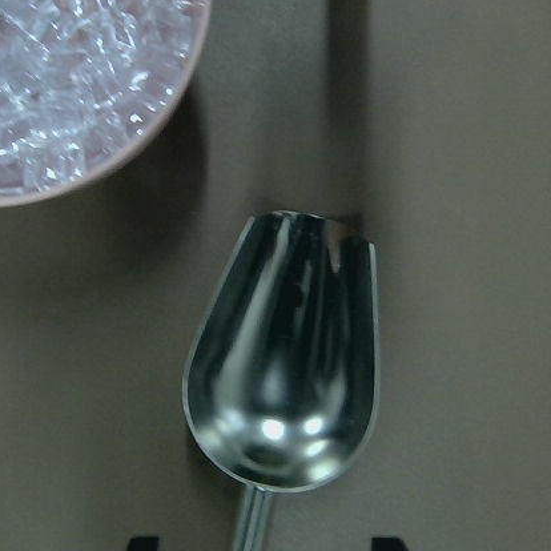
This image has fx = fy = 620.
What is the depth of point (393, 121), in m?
0.36
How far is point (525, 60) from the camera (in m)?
0.36
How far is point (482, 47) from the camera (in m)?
0.36
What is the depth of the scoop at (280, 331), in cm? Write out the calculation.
Actual size ≈ 14.4 cm
Opposite edges: (280, 212), (280, 491)
Size in the image = 491 − 212 = 279 px
Distance from the camera = focal length × actual size / size in the image = 620 × 14.4 / 279 = 32.0 cm
